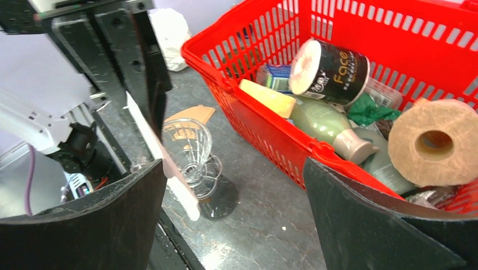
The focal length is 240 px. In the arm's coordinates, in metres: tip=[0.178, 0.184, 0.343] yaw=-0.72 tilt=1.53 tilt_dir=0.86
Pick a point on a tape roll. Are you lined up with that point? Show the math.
Tape roll: pixel (433, 132)
Where the gripper would land if lowered vertically: (276, 261)
Gap right in the picture ~ 0.238 m
Gap up in the picture ~ 0.124 m
Picture right, in the arm's axes = (cos(yaw), sin(yaw)) = (cos(-0.72), sin(-0.72)) = (0.752, -0.659)
Picture up, in the arm's axes = (-sin(yaw), cos(yaw)) = (0.659, 0.752)
Move = gap right * picture right + gap up * picture up = 0.238 * (0.752, -0.659) + 0.124 * (0.659, 0.752) = (0.261, -0.064) m
New position = tip + move = (0.178, 0.184) + (0.261, -0.064) = (0.439, 0.120) m
Distance to move = sqrt(0.261**2 + (-0.064)**2) = 0.269 m
Lined up (within 0.02 m)? 0.269 >= 0.02, so no
